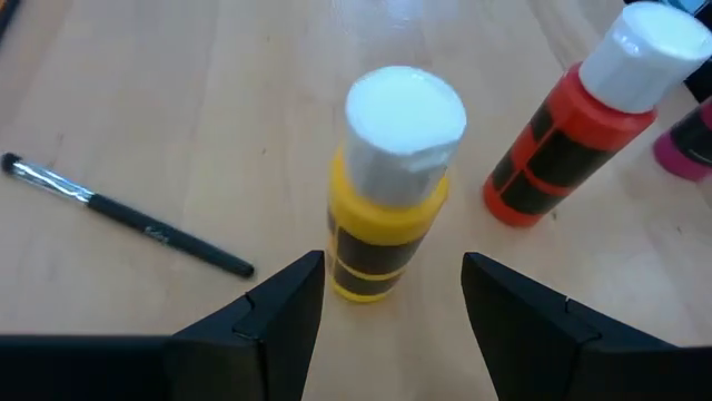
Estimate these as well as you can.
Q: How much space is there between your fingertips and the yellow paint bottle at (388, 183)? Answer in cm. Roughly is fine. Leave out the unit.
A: 4
